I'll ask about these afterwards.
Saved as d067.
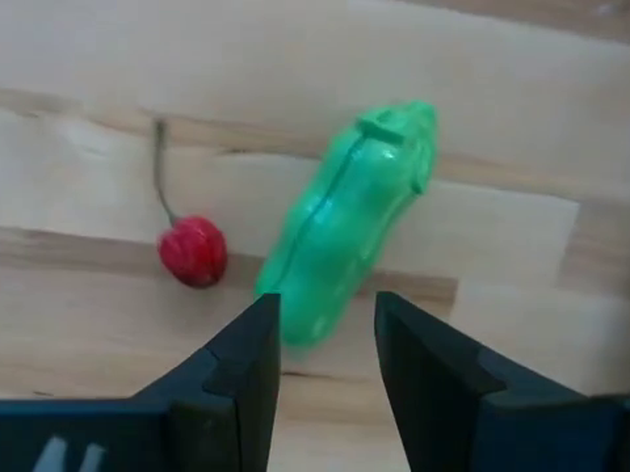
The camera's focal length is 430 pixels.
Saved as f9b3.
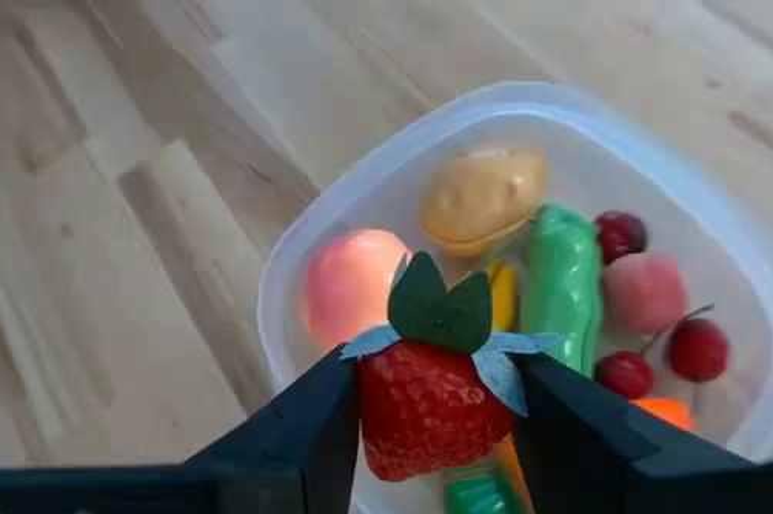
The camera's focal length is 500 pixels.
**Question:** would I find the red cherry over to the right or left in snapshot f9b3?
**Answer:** right

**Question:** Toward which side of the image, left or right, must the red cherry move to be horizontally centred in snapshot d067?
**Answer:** right

